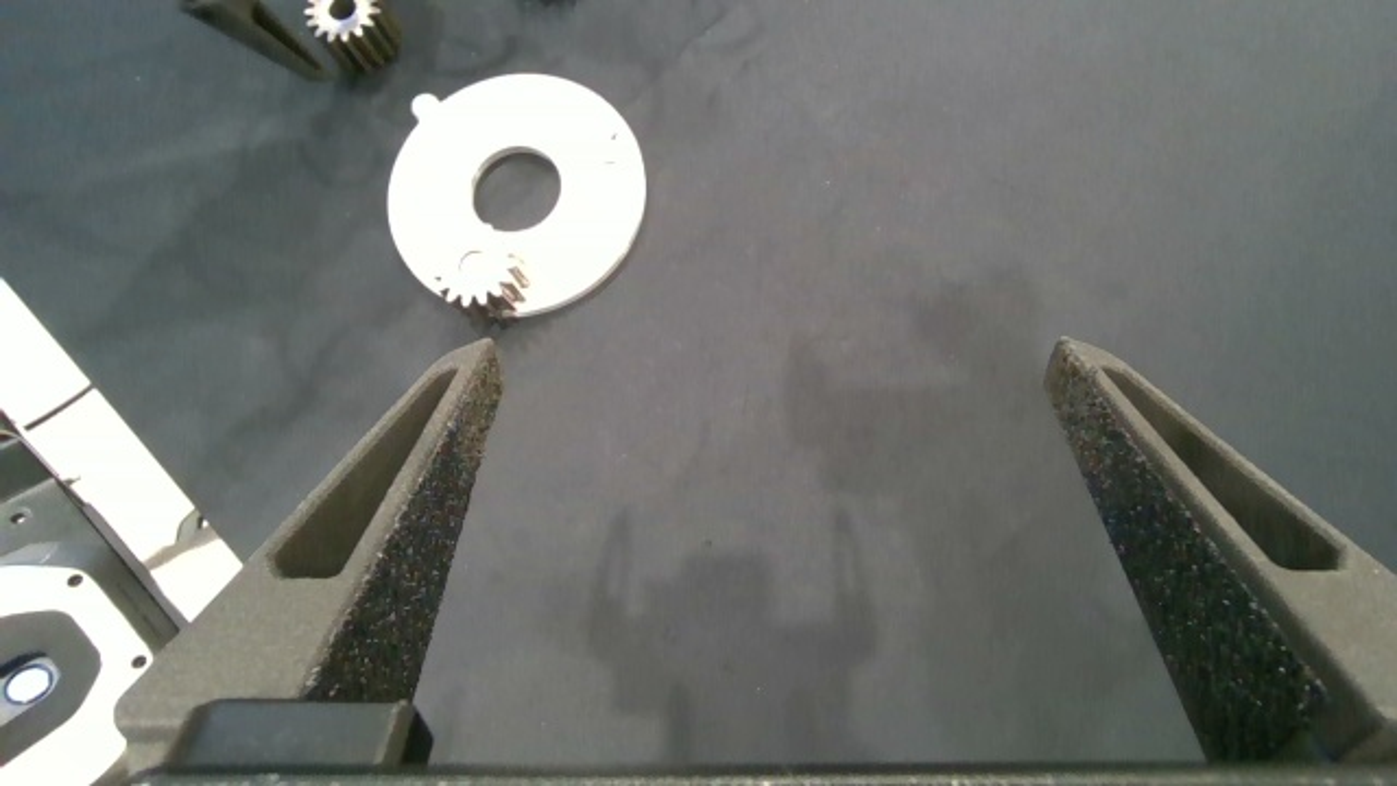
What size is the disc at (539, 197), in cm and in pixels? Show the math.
True span ≈ 13.7 cm
Edge pixels: (398, 157), (637, 225)
Span in pixels = √((637 − 398)² + (225 − 157)²) = 248 px
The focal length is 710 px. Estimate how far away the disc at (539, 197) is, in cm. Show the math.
Distance from the camera = focal length × true span ÷ span in pixels = 710 × 13.7 ÷ 248 = 39.2 cm
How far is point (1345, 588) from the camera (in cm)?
7.3
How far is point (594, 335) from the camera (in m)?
0.365
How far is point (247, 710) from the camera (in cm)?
6.3
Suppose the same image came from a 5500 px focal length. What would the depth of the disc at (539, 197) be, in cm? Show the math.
Distance from the camera = focal length × true span ÷ span in pixels = 5500 × 13.7 ÷ 248 = 303.8 cm
